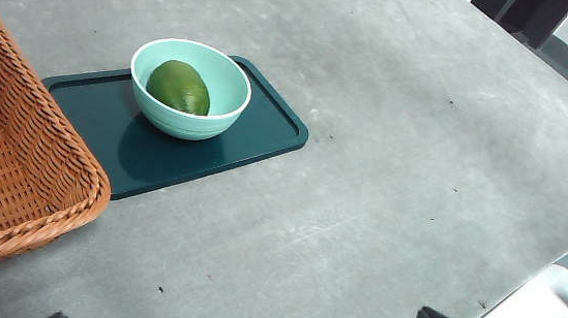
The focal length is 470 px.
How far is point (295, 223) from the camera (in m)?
0.466
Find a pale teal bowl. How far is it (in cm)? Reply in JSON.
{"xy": [229, 77], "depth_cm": 50.1}
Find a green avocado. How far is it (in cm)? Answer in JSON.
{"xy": [177, 86], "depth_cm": 45.8}
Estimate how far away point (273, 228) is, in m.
0.454
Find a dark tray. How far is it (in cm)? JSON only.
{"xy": [268, 128], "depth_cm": 54.1}
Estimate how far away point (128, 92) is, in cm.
51.1
